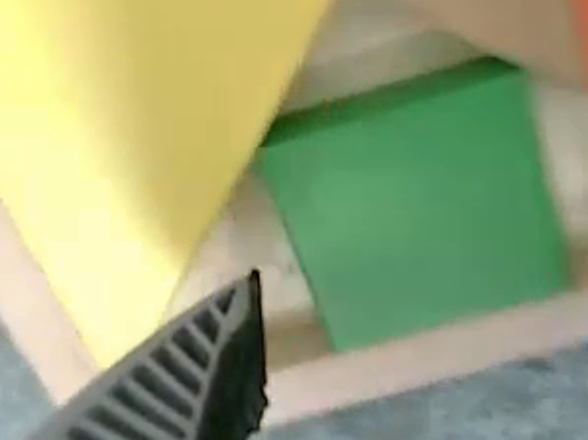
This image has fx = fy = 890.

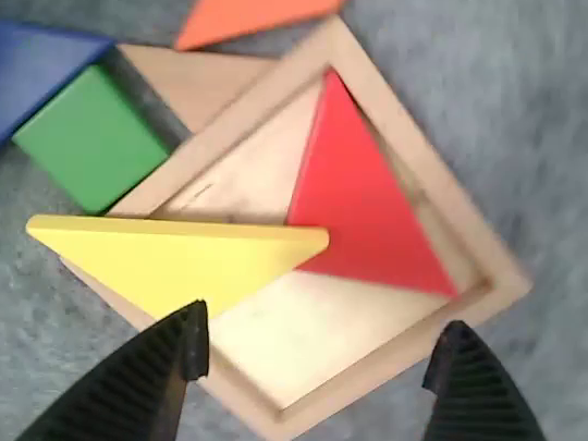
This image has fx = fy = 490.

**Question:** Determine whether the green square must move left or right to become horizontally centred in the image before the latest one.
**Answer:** Left.

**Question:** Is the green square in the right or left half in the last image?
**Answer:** Left.

